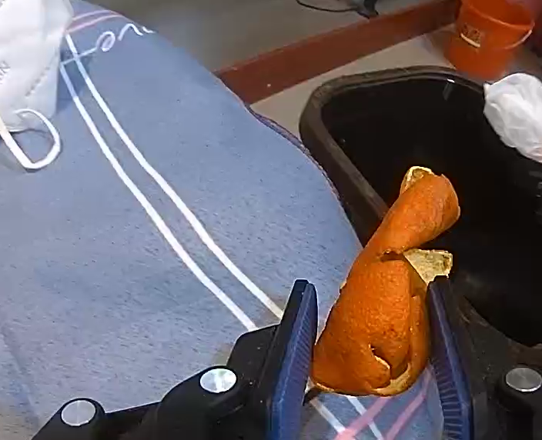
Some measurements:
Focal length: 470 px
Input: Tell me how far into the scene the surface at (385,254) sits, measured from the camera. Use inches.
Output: Looks like 4.9 inches.
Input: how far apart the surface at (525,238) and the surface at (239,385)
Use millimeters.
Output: The distance is about 402 millimeters.
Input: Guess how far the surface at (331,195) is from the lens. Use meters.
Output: Depth: 0.234 meters.
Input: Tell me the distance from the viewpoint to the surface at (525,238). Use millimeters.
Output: About 400 millimeters from the camera.
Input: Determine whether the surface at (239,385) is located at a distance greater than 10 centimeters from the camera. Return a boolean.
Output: false
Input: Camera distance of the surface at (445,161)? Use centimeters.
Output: I'd estimate 45.8 centimeters.
